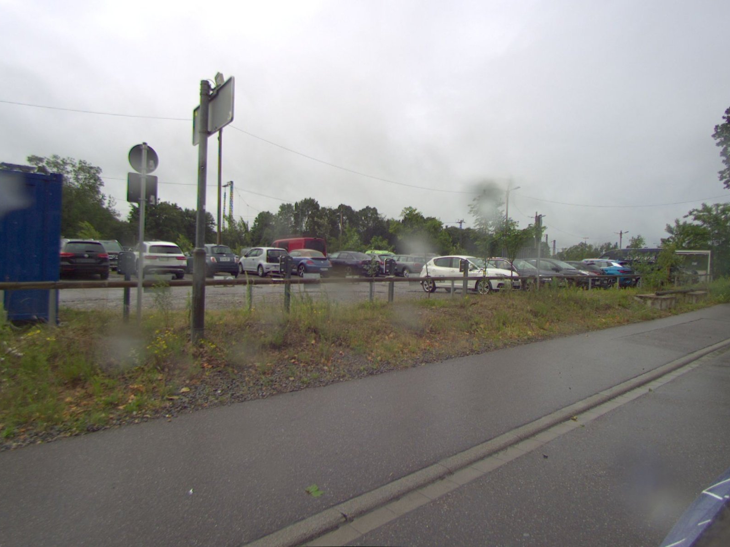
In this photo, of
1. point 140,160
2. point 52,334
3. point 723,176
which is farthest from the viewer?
point 723,176

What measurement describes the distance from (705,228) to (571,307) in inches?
1310

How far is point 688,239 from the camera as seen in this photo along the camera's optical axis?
3755 centimetres

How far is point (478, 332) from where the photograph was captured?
8.29 m

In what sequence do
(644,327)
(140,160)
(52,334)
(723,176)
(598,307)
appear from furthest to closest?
(723,176), (598,307), (644,327), (140,160), (52,334)

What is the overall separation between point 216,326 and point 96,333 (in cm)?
141

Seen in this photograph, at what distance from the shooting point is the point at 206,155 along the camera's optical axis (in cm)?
578

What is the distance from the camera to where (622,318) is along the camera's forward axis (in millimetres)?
11516

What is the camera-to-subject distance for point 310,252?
24.6m

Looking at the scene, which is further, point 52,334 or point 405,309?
point 405,309

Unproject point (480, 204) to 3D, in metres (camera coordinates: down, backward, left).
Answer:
(-1.86, -12.70, -3.20)

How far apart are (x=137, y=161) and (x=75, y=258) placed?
12.1m

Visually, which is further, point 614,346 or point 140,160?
point 614,346

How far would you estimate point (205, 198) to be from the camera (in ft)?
19.0

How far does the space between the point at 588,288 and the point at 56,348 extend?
15839mm

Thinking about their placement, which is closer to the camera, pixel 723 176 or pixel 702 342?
pixel 702 342

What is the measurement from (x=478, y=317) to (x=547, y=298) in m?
3.65

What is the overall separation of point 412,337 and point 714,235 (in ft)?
133

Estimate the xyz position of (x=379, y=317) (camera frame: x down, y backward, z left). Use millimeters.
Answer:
(740, -7978, -250)

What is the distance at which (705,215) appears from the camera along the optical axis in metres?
37.1

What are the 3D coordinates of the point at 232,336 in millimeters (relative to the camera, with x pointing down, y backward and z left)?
(816, -6034, 1784)

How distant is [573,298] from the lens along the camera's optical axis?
12.8 metres

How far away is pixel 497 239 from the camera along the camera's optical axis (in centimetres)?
1233
